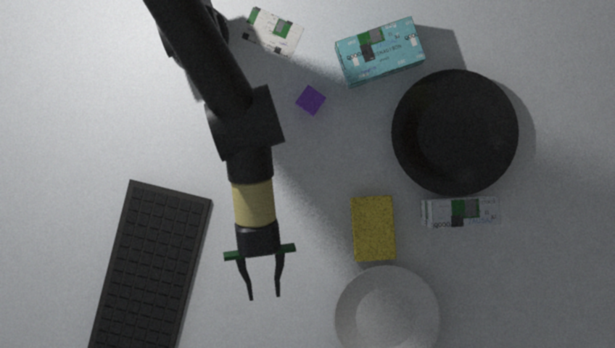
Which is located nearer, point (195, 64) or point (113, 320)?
point (195, 64)

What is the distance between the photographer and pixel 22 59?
5.470ft

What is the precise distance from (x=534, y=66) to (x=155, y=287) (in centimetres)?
67.8

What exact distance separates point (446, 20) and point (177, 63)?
0.42 metres

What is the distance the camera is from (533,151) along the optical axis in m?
1.66

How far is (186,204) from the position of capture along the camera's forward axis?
5.397 feet

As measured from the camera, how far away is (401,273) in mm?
1638

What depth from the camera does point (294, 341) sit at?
1.66 metres

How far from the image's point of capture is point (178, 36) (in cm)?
121.2

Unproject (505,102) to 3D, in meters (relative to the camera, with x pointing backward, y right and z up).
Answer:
(-1.639, 0.304, 0.109)

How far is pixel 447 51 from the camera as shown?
1663 mm

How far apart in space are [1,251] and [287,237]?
0.45 meters

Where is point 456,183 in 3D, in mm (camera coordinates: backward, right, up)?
(-1645, 229, -15)

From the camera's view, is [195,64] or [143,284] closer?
[195,64]

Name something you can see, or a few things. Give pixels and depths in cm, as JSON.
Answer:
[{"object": "box", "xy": [379, 52], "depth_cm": 159.3}]

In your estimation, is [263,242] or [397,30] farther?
[397,30]

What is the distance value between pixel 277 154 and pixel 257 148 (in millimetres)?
366

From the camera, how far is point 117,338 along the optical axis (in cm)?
164.3
